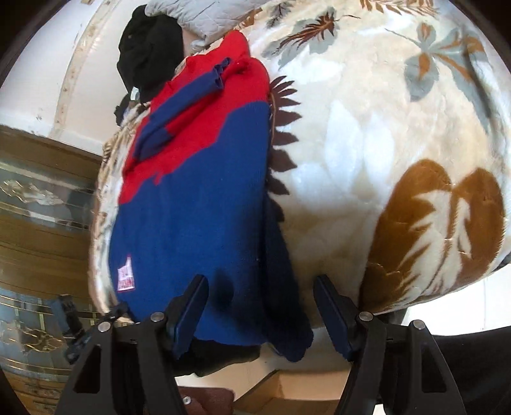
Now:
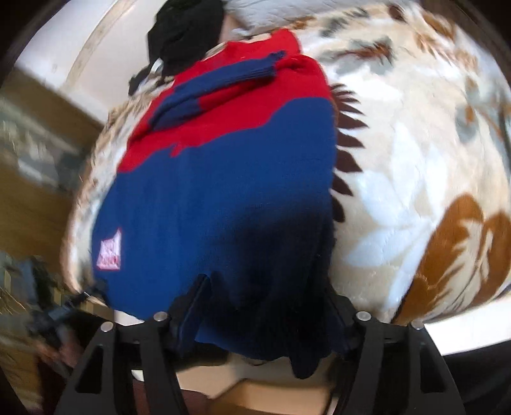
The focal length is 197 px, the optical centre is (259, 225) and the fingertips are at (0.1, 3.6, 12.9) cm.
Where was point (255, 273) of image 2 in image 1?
[219, 277]
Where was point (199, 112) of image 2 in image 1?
[170, 137]
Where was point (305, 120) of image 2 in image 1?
[243, 129]
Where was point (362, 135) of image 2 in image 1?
[296, 128]
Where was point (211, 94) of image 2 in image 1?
[175, 119]
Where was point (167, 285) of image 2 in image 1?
[166, 295]
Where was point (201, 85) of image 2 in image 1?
[167, 111]
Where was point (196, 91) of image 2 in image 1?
[163, 120]
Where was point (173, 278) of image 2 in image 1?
[168, 288]
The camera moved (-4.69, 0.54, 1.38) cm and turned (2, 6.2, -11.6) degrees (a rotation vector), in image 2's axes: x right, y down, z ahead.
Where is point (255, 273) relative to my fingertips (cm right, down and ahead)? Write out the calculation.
Match in image 1: (219, 277)
Lens distortion: small
Corrected for the turn = (219, 277) rotated by (-2, -6.2, 11.6) degrees = (185, 274)
Disparity in x = 185 - 255 = -70 px
Pixels from centre = 185 - 259 = -74 px
Depth = (focal length * move right - pixels from centre * move ahead) / disparity = (197 * (-4.69) - (-74) * 1.38) / (-70) = (-923.93 - (-102.12)) / (-70) = -821.81 / (-70) = 11.7 cm
Right of the camera: about -0.2 cm
Down from the camera: about 3.0 cm
From the fingertips = (right, down, depth) - fingertips = (-0.2, 3.0, 11.7) - (0.1, 3.6, 12.9) = (-0.3, -0.6, -1.2) cm
Between the fingers? yes
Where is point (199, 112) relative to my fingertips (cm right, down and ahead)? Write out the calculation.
Match in image 1: (170, 137)
Lens distortion: large, but it has little effect on this depth
Corrected for the turn = (170, 137) rotated by (-2, -6.2, 11.6) degrees = (165, 122)
Disparity in x = 165 - 199 = -34 px
Pixels from centre = 165 - 259 = -94 px
Depth = (focal length * move right - pixels from centre * move ahead) / disparity = (197 * (-4.69) - (-94) * 1.38) / (-34) = (-923.93 - (-129.72)) / (-34) = -794.21 / (-34) = 23.4 cm
Right of the camera: about -8.3 cm
Down from the camera: about -15.9 cm
From the fingertips = (right, down, depth) - fingertips = (-8.3, -15.9, 23.4) - (0.1, 3.6, 12.9) = (-8.4, -19.5, 10.5) cm
Between the fingers? no
